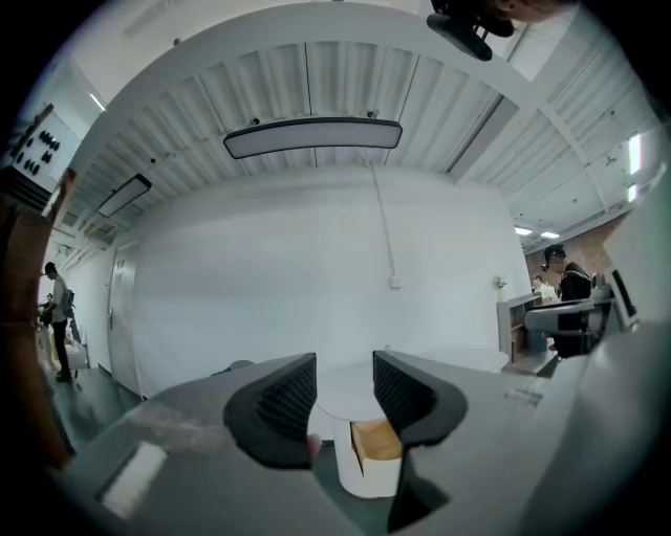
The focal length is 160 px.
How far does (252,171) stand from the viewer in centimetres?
139.5

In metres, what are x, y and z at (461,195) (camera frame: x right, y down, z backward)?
(1.421, -0.888, -1.466)

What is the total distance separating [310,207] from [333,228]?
0.976 feet

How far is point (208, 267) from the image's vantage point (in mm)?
1186

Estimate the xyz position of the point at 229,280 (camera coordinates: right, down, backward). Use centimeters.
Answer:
(-92.9, 7.4, -117.0)

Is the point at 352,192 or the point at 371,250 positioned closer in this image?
the point at 371,250

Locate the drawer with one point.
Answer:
(374, 452)

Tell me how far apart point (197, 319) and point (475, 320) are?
2489 mm

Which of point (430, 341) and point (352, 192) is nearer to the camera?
point (430, 341)

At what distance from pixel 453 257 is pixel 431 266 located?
280 millimetres

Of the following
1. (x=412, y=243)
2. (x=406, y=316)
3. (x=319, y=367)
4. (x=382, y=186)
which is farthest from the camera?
(x=382, y=186)

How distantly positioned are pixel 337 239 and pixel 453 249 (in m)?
1.090

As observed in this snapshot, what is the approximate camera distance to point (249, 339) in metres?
1.074

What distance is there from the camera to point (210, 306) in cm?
111.3

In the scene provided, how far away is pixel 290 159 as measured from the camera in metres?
1.350

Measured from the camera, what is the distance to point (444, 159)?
1352mm

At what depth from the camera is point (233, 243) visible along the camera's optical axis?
4.078 ft

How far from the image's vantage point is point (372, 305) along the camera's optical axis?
1.164 m
